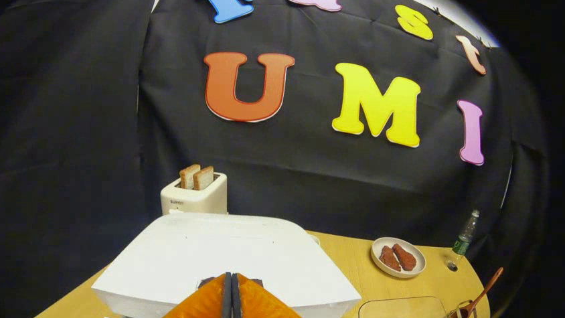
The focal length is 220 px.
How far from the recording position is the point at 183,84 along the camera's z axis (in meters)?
0.661

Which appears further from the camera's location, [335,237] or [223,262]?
[335,237]

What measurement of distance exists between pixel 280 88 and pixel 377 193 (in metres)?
0.513

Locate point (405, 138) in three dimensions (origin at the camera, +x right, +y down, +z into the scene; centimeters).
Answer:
(43.4, -9.8, 66.1)

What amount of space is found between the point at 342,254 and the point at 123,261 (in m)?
0.532

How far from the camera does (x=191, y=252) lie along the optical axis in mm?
189

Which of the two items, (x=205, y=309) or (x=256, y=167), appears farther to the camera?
(x=256, y=167)

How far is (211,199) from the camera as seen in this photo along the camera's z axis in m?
0.488

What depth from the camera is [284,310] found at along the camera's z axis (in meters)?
0.085

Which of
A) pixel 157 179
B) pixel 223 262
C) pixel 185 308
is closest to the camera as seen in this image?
pixel 185 308

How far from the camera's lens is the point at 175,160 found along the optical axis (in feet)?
2.345

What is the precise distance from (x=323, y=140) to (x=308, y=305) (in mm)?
592

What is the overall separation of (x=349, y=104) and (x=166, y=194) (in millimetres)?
615

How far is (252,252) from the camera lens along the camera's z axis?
20.7 cm

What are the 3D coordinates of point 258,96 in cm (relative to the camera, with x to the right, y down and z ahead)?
(-7.1, -23.7, 67.6)

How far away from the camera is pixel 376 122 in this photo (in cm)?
66.2

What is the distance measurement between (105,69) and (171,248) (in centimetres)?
73.4

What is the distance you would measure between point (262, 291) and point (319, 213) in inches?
24.78

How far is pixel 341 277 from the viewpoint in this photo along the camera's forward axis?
6.69 inches

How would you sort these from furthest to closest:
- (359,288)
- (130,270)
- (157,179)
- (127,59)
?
1. (157,179)
2. (127,59)
3. (359,288)
4. (130,270)

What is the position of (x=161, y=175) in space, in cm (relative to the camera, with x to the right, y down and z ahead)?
(-46.9, 6.0, 73.8)

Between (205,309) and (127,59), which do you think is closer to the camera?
(205,309)

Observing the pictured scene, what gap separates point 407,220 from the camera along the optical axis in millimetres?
713
